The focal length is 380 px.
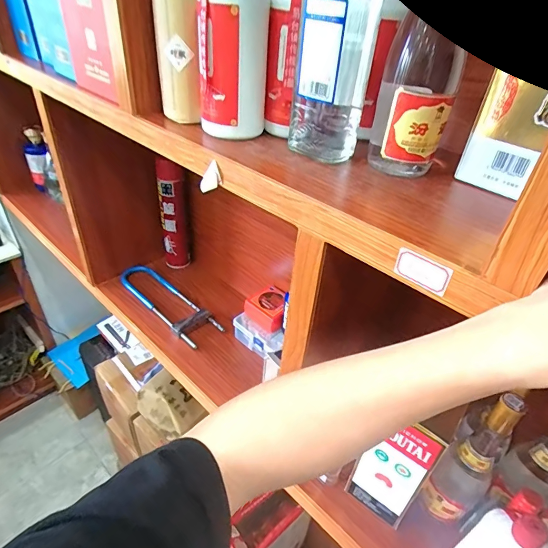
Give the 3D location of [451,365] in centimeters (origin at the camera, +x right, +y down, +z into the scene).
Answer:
(10.5, 5.4, 22.4)

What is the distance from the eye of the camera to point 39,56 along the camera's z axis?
2.471 feet

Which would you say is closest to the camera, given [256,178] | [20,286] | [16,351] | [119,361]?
[256,178]

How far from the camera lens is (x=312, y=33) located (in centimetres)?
37.6

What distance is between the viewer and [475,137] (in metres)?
0.388

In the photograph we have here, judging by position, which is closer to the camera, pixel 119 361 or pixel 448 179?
pixel 448 179

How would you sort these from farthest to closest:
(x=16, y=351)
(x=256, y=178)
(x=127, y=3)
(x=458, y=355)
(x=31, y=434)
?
(x=16, y=351)
(x=31, y=434)
(x=127, y=3)
(x=256, y=178)
(x=458, y=355)

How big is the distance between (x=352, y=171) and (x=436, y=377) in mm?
284

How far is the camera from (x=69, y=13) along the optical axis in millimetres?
555

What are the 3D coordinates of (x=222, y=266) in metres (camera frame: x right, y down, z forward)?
(-0.134, -0.019, 1.023)

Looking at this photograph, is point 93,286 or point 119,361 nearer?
point 93,286

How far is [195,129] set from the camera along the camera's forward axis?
1.623 ft

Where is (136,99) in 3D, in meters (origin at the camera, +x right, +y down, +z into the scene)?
(-0.179, -0.228, 0.509)

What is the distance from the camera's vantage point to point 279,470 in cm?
27.1

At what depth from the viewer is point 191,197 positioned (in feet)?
3.139

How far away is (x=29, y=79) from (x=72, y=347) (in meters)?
1.329

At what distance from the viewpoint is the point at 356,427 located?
248mm

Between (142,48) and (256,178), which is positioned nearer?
(256,178)

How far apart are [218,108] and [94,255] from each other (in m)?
0.650

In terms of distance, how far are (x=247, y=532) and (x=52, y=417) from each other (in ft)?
3.712

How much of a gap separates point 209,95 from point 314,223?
211 millimetres

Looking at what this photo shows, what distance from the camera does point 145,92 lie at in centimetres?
51.0

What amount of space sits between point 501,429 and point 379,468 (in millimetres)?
168
